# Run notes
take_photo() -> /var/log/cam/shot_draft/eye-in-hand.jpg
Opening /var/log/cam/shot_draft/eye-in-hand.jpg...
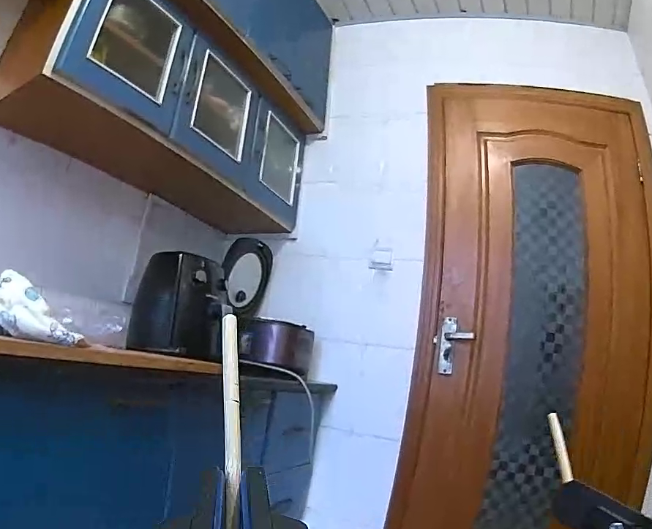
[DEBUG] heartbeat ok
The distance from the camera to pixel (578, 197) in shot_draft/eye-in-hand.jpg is 138 centimeters.
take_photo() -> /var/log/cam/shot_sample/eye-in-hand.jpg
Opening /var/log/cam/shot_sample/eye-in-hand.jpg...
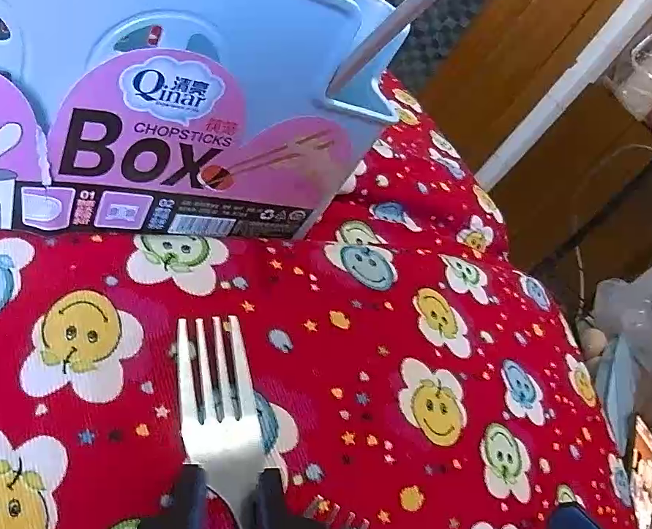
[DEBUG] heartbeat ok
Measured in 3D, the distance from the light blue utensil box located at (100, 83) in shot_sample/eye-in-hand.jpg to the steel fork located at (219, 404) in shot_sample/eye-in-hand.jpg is 10 centimeters.
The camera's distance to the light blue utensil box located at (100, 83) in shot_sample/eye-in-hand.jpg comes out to 11 centimeters.
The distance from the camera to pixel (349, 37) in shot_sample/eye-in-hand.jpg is 13 centimeters.
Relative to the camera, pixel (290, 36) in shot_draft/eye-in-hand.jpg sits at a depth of 149 centimeters.
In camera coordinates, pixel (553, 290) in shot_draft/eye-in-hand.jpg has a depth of 133 centimeters.
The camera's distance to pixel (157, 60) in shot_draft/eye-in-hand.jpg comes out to 100 centimeters.
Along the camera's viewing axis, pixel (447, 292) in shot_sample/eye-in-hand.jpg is 23 centimeters out.
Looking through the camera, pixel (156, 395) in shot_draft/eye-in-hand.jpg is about 72 centimeters away.
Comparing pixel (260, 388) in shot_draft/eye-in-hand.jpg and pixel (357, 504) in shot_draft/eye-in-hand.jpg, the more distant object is pixel (357, 504) in shot_draft/eye-in-hand.jpg.
